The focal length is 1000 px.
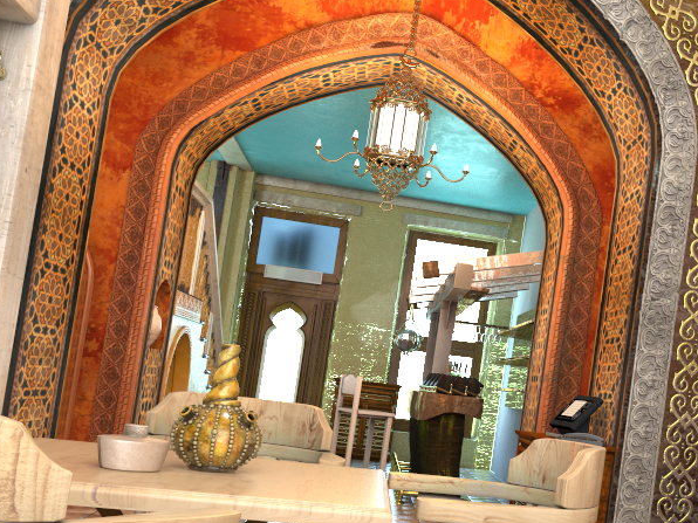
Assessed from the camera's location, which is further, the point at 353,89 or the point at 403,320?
the point at 403,320

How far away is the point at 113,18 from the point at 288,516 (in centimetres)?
530

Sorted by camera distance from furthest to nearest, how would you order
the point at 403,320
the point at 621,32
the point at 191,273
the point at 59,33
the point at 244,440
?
1. the point at 403,320
2. the point at 191,273
3. the point at 621,32
4. the point at 59,33
5. the point at 244,440

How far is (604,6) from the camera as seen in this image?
637 centimetres

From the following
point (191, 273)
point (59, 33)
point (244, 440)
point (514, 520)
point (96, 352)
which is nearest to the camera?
point (514, 520)

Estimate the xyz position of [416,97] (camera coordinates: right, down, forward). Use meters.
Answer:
(0.56, -1.40, 8.89)

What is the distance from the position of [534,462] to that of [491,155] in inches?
415

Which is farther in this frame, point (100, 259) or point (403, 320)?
point (403, 320)

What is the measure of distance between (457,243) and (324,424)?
45.3 ft

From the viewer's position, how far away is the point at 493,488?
3176mm

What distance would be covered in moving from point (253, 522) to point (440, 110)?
31.0 feet

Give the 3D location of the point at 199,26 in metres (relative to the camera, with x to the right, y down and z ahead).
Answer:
(-1.29, -2.07, 9.79)

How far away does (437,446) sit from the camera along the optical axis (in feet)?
35.4

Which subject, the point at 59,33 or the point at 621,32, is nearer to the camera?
the point at 59,33

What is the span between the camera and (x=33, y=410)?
682cm

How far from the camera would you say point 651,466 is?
602cm

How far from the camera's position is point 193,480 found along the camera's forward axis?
99.6 inches

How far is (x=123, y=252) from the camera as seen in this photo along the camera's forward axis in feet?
31.4

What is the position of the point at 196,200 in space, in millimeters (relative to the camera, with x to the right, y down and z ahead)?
(-1567, -622, 11558)

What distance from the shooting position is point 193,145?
10.1 meters

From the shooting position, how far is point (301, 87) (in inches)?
405

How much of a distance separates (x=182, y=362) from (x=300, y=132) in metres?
3.78

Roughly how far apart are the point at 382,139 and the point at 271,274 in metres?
9.01
